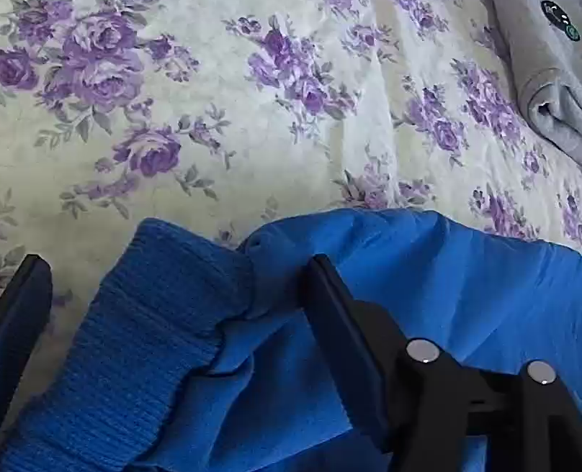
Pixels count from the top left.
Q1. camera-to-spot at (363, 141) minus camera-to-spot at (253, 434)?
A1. Around 96 mm, I think.

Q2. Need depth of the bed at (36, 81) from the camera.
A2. The bed at (36, 81) sits about 129 mm away.

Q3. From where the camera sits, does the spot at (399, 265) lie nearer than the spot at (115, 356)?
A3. No

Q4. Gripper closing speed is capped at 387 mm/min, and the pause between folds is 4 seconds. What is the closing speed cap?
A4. The gripper closing speed is capped at 387 mm/min.

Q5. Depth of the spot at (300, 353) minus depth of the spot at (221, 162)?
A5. About -31 mm.

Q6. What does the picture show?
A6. Dark gripper fingers are at a blue piece of clothing with a ribbed edge, lying on a cream fabric with purple flowers, with a folded grey cloth item in the upper right corner.

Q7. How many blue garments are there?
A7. There is one blue garment.

